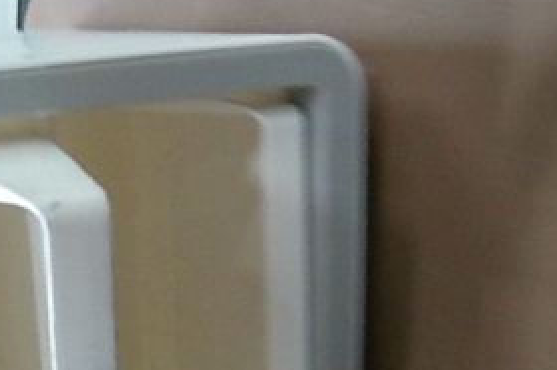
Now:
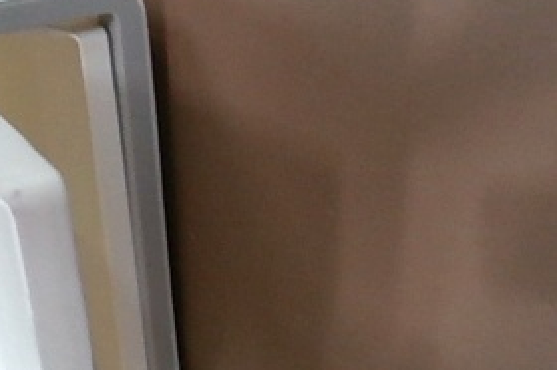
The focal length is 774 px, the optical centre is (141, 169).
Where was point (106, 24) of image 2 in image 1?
[302, 102]
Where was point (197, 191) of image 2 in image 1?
[424, 357]
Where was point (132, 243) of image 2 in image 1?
out of view
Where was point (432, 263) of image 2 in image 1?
out of view
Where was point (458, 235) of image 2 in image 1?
out of view
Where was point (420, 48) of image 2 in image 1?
out of view
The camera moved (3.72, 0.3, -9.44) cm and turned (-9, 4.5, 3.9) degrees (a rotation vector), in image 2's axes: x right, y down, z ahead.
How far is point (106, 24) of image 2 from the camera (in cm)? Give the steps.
Same point in image 1: (302, 102)
Lens distortion: small
With the camera's turn undone = (302, 102) rotated by (9, -4.5, -3.9) degrees = (234, -30)
Disparity in x = 234 - 106 = 128 px
Pixels from centre = 234 - 141 = 93 px
Depth = (focal length * move right - pixels from centre * move ahead) / disparity = (774 * 3.72 - 93 * (-9.44)) / 128 = (2879.28 - (-877.92)) / 128 = 3757.2 / 128 = 29.4 cm
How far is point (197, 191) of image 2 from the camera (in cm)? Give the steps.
Same point in image 1: (424, 357)
Lens distortion: small
With the camera's turn undone = (424, 357) rotated by (9, -4.5, -3.9) degrees = (359, 212)
Disparity in x = 359 - 197 = 162 px
Pixels from centre = 359 - 141 = 218 px
Depth = (focal length * move right - pixels from centre * move ahead) / disparity = (774 * 3.72 - 218 * (-9.44)) / 162 = (2879.28 - (-2057.92)) / 162 = 4937.2 / 162 = 30.5 cm
